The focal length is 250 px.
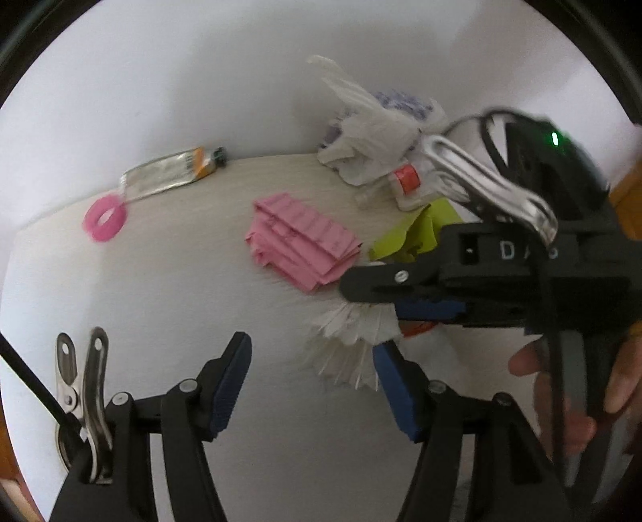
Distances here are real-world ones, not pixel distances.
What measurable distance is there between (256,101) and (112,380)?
0.243 meters

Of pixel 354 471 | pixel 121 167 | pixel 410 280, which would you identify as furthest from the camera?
pixel 121 167

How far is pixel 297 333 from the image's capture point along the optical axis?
153mm

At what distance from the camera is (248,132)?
0.199m

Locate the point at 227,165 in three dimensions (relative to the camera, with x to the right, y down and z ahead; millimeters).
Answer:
(-78, -99, 202)

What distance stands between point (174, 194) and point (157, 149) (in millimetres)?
54

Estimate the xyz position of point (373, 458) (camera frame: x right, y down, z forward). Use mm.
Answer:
(40, 120, 123)

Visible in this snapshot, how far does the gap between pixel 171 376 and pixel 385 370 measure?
0.124m

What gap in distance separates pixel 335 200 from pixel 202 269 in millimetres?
121

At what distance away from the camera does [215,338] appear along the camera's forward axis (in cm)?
14.1

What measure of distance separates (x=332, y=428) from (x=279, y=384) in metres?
0.043

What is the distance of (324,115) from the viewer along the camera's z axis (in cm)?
20.5

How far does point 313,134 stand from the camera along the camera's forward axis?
0.223m

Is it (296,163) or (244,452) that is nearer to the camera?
(244,452)

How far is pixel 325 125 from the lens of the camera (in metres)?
0.215

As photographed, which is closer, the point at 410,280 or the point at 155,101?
the point at 410,280

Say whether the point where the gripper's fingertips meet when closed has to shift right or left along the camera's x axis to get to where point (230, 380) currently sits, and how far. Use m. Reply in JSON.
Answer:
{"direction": "left", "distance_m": 0.031}

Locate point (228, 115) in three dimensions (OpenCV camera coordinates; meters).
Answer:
(-0.073, -0.138, 0.175)

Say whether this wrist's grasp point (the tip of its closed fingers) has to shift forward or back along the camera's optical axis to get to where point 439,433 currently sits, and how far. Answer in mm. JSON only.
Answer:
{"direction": "back", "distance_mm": 78}

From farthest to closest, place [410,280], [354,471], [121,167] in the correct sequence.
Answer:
[121,167] → [354,471] → [410,280]

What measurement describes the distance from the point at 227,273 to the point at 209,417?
11.0 cm

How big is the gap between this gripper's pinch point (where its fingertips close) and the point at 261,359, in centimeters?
3.7

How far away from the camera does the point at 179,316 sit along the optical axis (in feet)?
0.467

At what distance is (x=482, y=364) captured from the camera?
0.539 ft

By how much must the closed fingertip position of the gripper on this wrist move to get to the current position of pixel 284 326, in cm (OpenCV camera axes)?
(-1.7, -0.1, 2.3)

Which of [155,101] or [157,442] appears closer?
[157,442]

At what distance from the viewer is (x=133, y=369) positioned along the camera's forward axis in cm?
12.0
